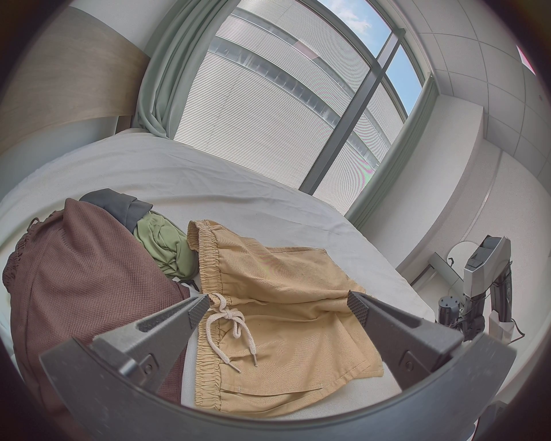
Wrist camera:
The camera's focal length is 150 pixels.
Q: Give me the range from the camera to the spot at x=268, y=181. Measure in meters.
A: About 1.110 meters
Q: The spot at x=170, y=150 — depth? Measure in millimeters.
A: About 637 millimeters
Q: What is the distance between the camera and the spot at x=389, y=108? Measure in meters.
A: About 1.212 meters
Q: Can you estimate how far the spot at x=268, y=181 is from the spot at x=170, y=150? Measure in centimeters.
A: About 69.1 centimeters
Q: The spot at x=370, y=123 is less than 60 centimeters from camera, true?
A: No
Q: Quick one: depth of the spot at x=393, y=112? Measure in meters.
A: About 1.254 meters
